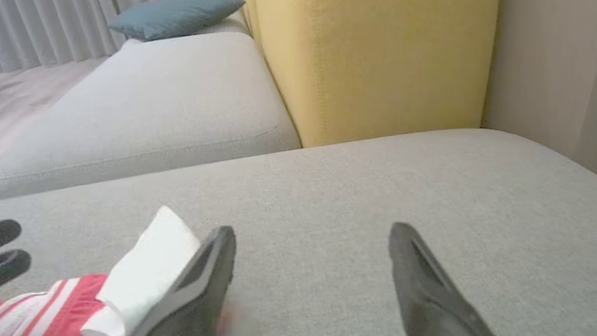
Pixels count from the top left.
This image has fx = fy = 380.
[request] What is the depth value of the blue pillow at (175,12)?
[reply] 167.0 centimeters
[request] Is the camera more than 40 centimeters away from the spot at (450,251)?
[reply] no
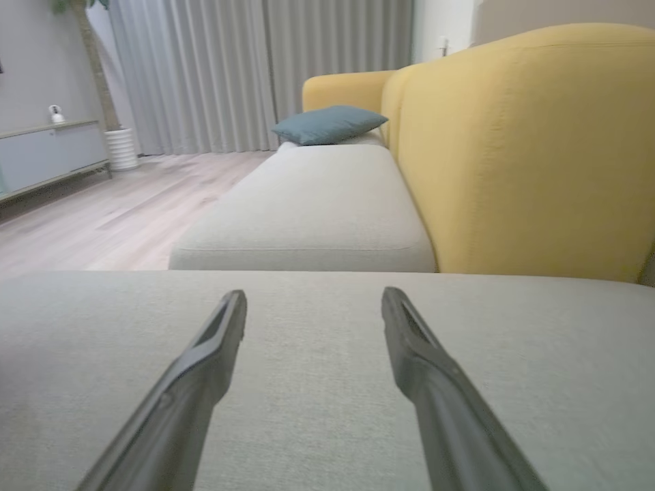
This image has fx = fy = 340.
[request] What is the depth value of the yellow backrest at (547,150)?
[reply] 49.3 centimeters
[request] Is the camera more than 93 centimeters away from the spot at (565,283)?
[reply] no
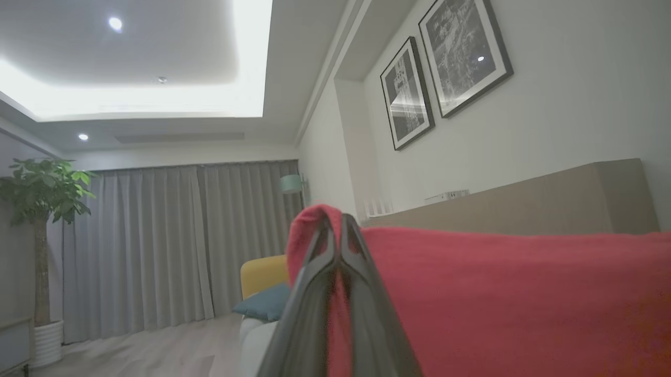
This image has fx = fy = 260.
[request] What is the depth value of the grey curtains at (183,236)?
[reply] 339.9 centimeters
[request] Is the camera more than 100 centimeters away from the spot at (298,31)?
[reply] yes
